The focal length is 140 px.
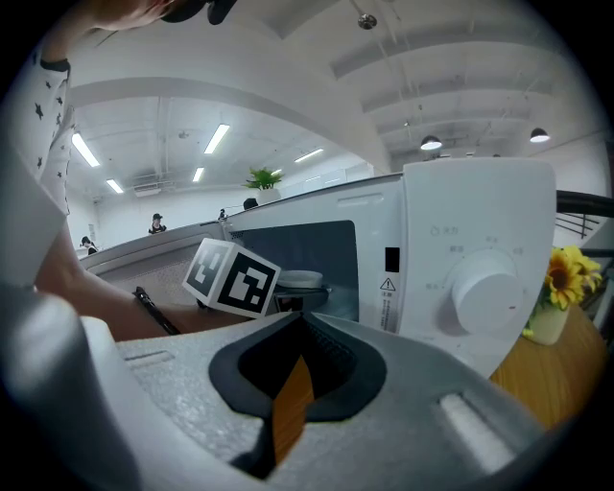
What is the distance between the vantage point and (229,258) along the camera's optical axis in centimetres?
12.6

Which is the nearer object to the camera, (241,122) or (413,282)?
(413,282)

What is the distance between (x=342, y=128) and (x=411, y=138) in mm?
3361

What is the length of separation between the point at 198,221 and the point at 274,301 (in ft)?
18.235

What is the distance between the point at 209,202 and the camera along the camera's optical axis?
456.1cm

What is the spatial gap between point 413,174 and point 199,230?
1.128 feet

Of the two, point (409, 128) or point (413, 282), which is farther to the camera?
point (409, 128)

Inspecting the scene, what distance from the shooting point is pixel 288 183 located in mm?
5716

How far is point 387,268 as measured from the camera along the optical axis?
0.117 m

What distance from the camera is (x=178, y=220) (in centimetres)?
389.5

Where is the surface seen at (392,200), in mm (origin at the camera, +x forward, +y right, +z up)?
(100, 67, 33)

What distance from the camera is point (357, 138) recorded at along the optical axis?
8.212 ft

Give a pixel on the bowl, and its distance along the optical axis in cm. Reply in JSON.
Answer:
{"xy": [300, 281], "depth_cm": 23.0}

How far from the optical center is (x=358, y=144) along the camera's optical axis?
8.348 feet

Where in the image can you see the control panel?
(480, 277)

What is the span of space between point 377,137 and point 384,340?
16.783 ft

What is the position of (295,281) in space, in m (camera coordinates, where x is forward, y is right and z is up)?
(0.230, -0.015, -0.061)

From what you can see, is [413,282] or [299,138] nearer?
[413,282]

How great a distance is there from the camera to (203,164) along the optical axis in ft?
11.942
